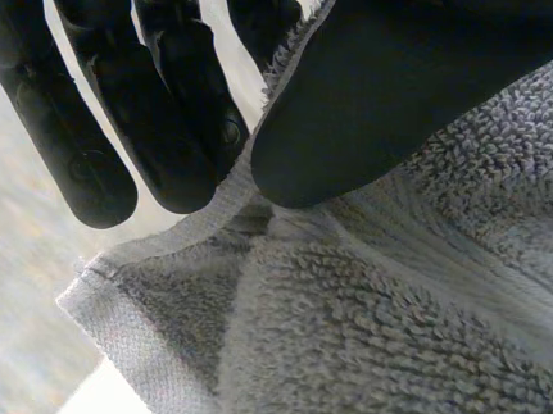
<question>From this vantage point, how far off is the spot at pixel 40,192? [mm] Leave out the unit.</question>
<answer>611</answer>
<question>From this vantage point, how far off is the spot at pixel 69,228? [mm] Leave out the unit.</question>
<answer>634</answer>
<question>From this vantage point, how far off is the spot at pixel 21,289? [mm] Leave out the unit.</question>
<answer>614</answer>
